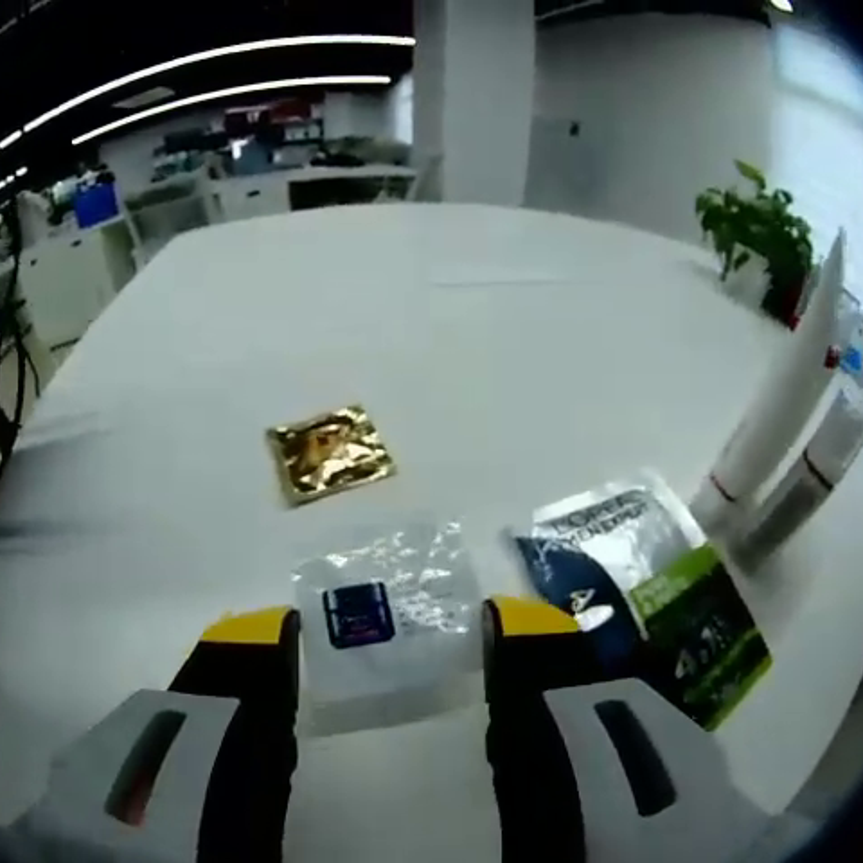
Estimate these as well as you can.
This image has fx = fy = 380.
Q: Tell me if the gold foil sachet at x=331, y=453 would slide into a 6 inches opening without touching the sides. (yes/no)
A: Yes.
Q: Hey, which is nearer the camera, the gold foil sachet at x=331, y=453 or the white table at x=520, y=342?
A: Should be the gold foil sachet.
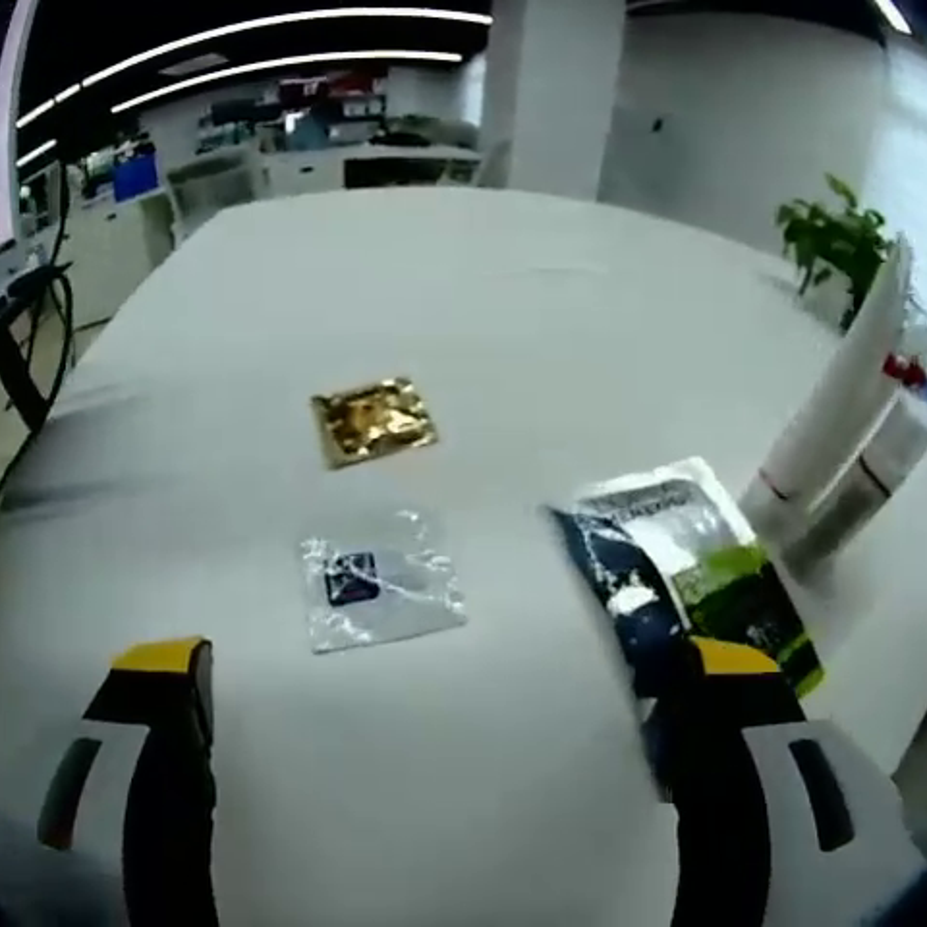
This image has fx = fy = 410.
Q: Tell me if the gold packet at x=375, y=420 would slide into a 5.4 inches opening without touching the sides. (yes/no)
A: Yes.
